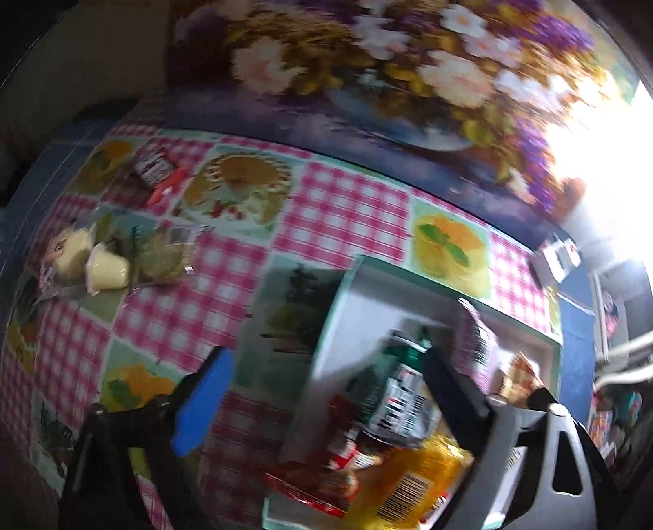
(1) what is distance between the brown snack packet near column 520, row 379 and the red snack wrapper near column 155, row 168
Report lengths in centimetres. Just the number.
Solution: 43.3
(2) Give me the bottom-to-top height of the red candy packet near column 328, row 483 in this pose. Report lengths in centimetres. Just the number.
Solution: 5.6
